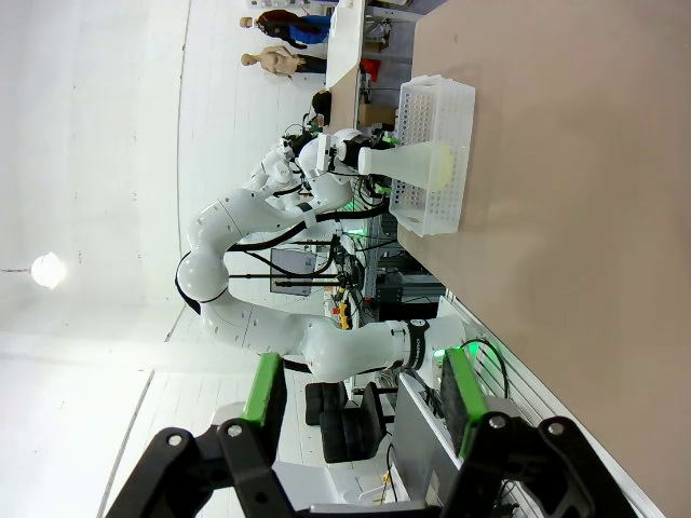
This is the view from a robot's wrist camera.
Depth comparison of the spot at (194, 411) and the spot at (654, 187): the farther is the spot at (194, 411).
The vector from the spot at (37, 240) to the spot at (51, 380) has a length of 1.81 m.
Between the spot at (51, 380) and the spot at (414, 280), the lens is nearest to the spot at (414, 280).
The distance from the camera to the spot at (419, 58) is 0.85 m.
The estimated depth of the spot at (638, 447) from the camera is 0.28 m.
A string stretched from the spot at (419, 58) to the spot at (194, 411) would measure 3.30 m.
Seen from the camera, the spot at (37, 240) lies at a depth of 3.70 m.
